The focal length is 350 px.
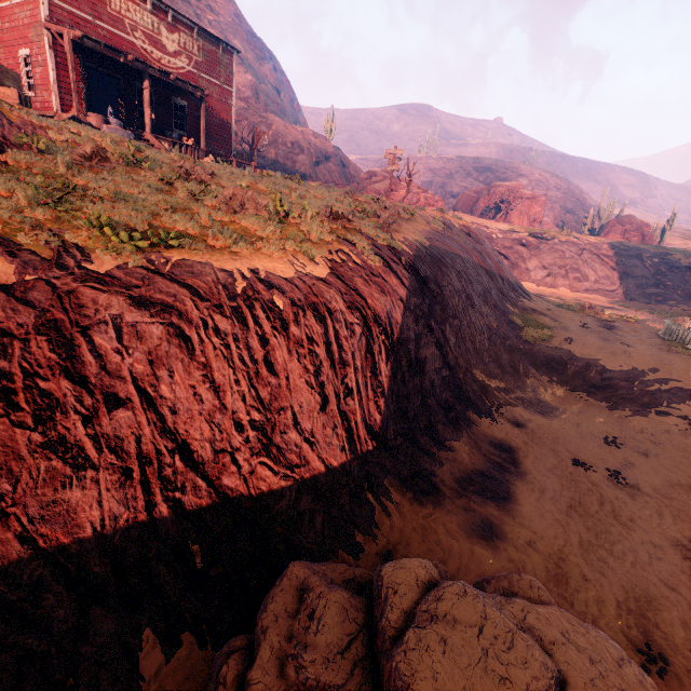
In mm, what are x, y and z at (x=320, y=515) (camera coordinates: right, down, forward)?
(-460, 3080, 6258)

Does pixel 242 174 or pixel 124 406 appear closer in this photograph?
pixel 124 406

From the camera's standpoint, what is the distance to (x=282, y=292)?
22.7 feet

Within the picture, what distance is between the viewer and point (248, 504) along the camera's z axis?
5.62 m

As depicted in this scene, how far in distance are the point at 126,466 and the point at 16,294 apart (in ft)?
9.55

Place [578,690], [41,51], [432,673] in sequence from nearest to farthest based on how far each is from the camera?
[432,673]
[578,690]
[41,51]

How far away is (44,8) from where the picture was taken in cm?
1373

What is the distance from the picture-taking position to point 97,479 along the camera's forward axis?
4688mm

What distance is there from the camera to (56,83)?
1466 cm

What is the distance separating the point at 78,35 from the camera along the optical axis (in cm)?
1308

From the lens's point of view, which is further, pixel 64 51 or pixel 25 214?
pixel 64 51

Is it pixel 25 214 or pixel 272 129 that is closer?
pixel 25 214

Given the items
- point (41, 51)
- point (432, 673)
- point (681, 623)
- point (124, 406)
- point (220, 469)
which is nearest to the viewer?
point (432, 673)

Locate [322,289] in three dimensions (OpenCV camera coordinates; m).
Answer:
(-0.51, -1.23, 7.65)

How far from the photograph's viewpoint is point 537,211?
43406 millimetres

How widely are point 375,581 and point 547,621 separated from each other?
208 centimetres

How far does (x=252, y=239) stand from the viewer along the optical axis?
27.4 feet

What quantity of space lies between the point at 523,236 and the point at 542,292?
8.31 metres

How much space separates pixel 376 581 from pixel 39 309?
5865mm

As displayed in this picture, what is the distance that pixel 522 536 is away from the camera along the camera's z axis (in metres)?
7.36

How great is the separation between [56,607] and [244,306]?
476cm

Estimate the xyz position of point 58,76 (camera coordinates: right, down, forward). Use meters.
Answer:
(-12.17, -11.44, 14.67)

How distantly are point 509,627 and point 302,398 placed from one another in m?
4.48
